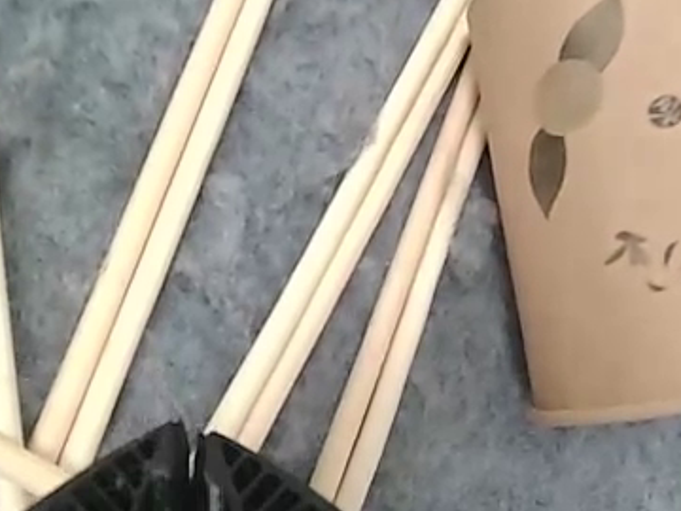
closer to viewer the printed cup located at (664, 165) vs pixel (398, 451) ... the printed cup located at (664, 165)
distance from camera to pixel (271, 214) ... 17 centimeters
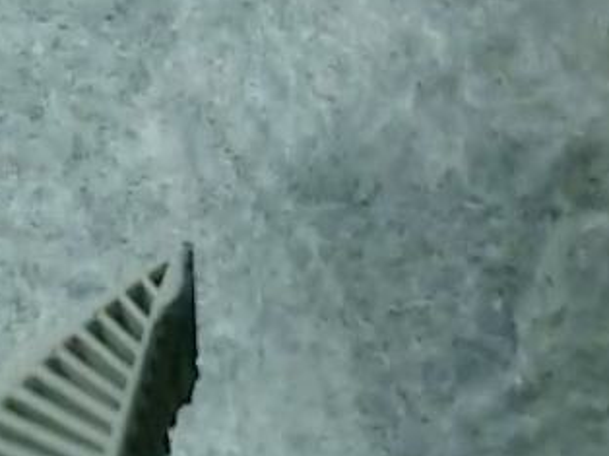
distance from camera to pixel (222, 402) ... 18 centimeters
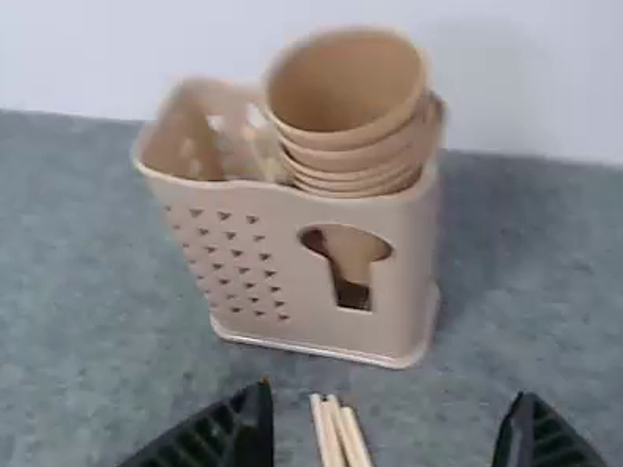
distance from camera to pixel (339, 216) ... 32 centimeters
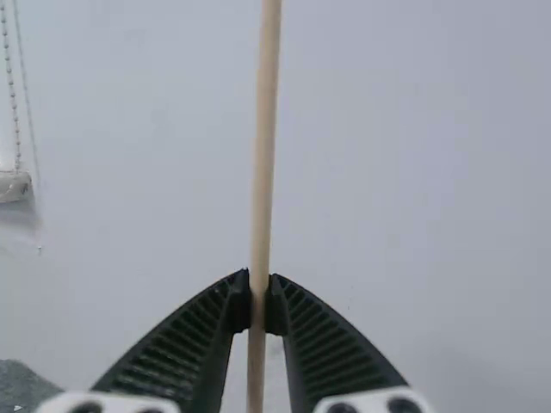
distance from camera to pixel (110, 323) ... 42 centimeters
